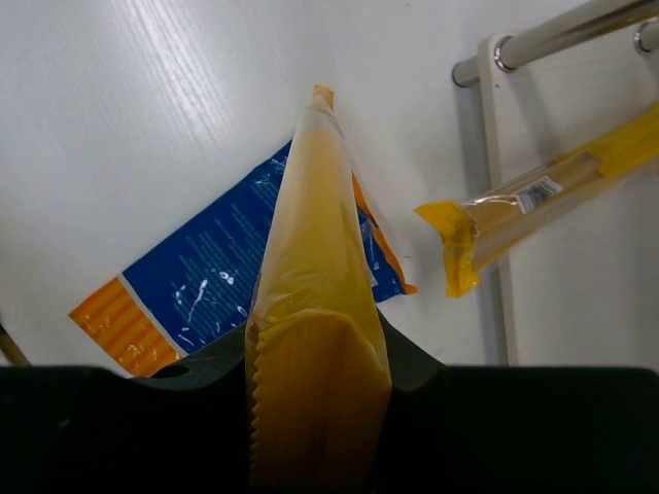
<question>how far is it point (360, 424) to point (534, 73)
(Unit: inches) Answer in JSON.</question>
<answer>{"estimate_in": 15.0}</answer>
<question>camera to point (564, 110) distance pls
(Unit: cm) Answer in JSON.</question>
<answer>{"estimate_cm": 37.1}</answer>
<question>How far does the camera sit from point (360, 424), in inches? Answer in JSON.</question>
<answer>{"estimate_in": 2.8}</answer>
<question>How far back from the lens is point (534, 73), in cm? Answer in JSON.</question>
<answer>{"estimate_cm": 35.7}</answer>
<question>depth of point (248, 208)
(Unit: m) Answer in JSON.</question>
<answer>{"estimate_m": 0.340}</answer>
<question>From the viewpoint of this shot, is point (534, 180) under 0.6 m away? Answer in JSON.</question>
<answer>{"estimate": true}</answer>
